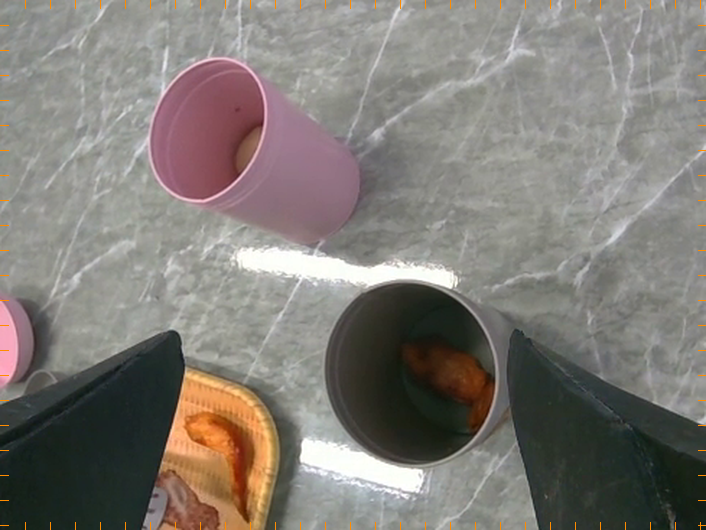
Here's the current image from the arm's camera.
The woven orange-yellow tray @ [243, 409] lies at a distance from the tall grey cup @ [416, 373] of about 167 mm.
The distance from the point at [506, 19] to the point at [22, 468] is 507 mm.
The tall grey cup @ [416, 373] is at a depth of 450 mm.
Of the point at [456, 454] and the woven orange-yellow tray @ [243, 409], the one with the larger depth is the woven orange-yellow tray @ [243, 409].
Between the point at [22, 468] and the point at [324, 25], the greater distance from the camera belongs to the point at [324, 25].
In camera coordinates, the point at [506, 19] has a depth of 489 mm.
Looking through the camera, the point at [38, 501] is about 85 mm away.
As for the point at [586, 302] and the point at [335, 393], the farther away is the point at [586, 302].
